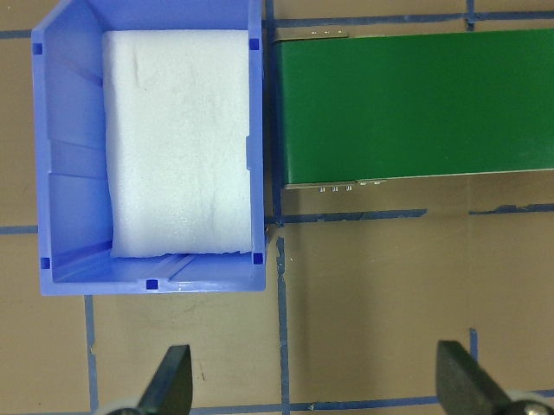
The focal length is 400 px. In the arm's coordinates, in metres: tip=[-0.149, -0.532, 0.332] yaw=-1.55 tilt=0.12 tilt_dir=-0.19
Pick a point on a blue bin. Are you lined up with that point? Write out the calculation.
Blue bin: pixel (75, 226)
Spot straight below the gripper: (285, 256)
Error right in the picture ≈ -0.211 m
Error up in the picture ≈ 0.044 m
Picture right, in the arm's axes = (cos(yaw), sin(yaw)) = (cos(-1.55), sin(-1.55)) = (0.021, -1.000)
Picture up, in the arm's axes = (-sin(yaw), cos(yaw)) = (1.000, 0.021)
Move = error right × picture right + error up × picture up = -0.211 × (0.021, -1.000) + 0.044 × (1.000, 0.021) = (0.040, 0.212) m
Goal = tip + move = (-0.149, -0.532) + (0.040, 0.212) = (-0.109, -0.320) m
Distance to move = √(0.040² + 0.212²) = 0.216 m
Lined up (within 0.02 m)? 0.216 ≥ 0.02, so no
